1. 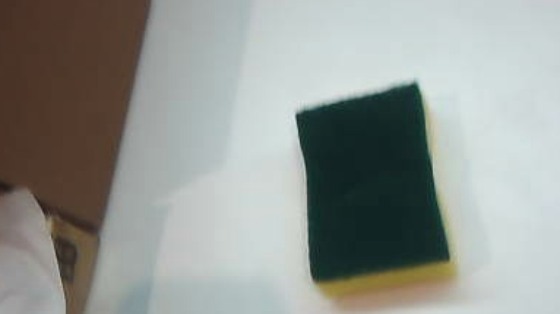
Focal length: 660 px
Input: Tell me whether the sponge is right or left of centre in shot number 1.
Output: right
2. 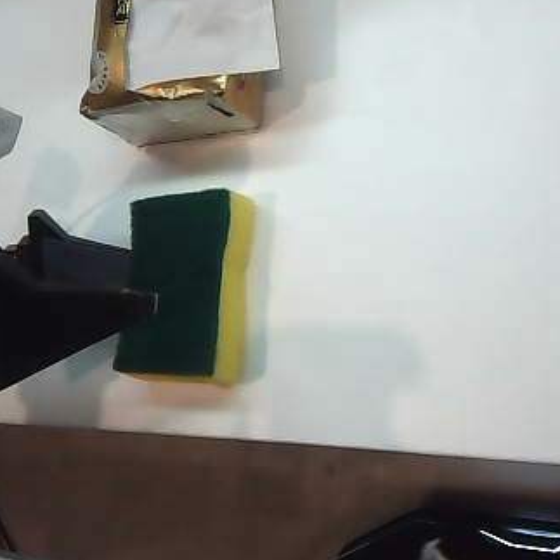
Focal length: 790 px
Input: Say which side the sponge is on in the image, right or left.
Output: left
